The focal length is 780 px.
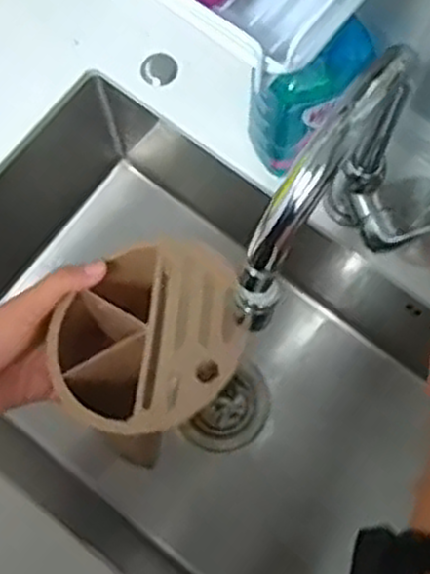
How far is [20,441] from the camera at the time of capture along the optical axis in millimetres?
1285

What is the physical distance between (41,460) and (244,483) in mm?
325

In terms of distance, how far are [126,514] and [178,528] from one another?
0.281ft

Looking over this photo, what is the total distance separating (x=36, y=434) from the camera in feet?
4.19

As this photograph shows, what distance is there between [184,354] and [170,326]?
0.02 metres

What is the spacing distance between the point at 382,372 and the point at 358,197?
1.847ft

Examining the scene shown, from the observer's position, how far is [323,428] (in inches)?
48.21

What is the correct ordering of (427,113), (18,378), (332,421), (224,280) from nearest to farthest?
(224,280)
(18,378)
(427,113)
(332,421)

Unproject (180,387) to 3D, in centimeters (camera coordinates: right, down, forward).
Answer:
(-2.1, 6.2, 50.5)

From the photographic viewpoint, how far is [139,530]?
1.28 metres

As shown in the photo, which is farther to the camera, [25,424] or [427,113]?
[25,424]

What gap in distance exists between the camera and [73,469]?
1.29m

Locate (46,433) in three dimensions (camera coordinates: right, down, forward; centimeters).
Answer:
(-26.5, 22.7, 127.8)

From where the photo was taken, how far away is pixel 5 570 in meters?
0.78

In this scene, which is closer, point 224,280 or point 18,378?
point 224,280

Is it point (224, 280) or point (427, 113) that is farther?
point (427, 113)

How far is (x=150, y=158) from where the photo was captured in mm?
997

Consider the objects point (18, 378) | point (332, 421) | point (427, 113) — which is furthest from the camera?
point (332, 421)

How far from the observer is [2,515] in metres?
0.79

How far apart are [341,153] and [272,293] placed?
4.03 inches

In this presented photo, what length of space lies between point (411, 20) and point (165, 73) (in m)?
0.28

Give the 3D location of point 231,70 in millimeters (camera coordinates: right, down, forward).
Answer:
(17, -225, 786)

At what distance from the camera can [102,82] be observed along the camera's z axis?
833mm
